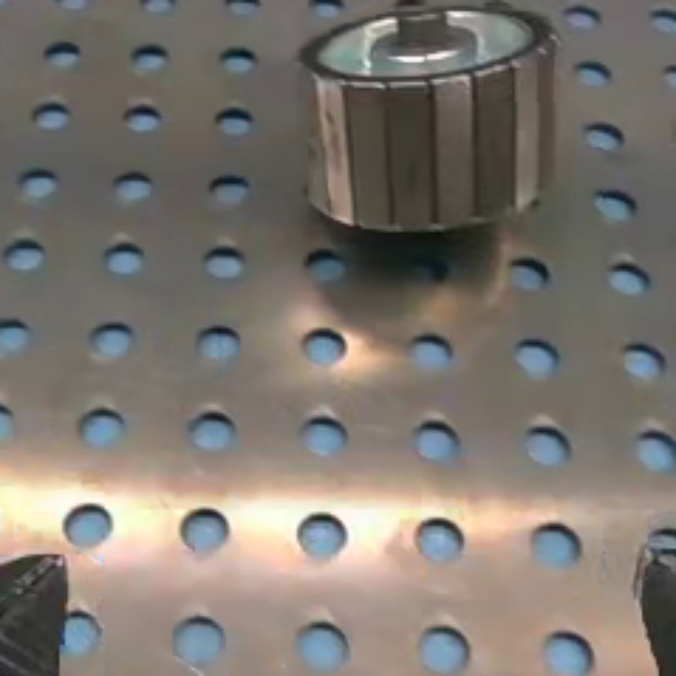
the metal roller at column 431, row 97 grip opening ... 3.5 cm
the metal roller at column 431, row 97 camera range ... 15.4 cm
